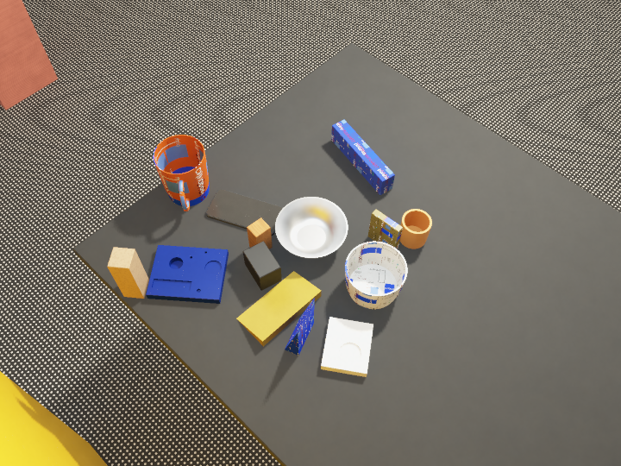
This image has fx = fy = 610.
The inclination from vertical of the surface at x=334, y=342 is 90°.
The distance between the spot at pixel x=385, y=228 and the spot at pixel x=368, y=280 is 10.4 centimetres.
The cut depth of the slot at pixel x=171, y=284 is 0.4 centimetres.
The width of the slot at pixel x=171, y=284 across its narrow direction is 1.9 centimetres.
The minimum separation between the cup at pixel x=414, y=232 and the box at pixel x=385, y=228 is 1.6 centimetres.
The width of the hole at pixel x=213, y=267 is 3.2 centimetres.
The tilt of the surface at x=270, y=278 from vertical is 1°.
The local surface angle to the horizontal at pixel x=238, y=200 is 0°.
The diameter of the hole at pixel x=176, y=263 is 2.7 centimetres.
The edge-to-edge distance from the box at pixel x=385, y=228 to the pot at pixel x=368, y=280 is 2.7 centimetres.
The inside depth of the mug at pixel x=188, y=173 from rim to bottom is 11.3 centimetres.
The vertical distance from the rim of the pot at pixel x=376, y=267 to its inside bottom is 6.8 centimetres.
